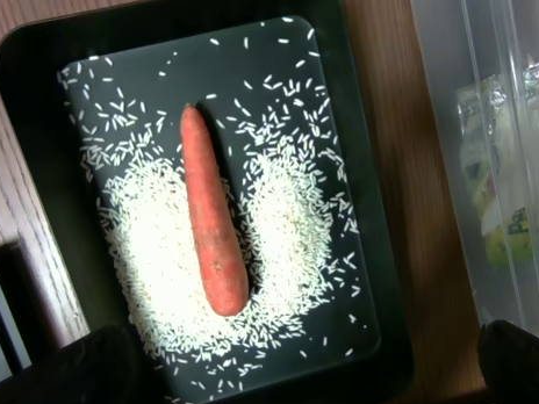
the carrot at [215, 239] left-right relation to gripper - Left
gripper-frame vertical shift to the black tray at [329, 387] - 16.7cm down
gripper advance to level with the black tray at [329, 387] - 12.0cm
the black tray at [329, 387] left or right of hand - Right
forward distance from the jaw tips along the gripper's axis to the carrot at [215, 239] - 13.5cm
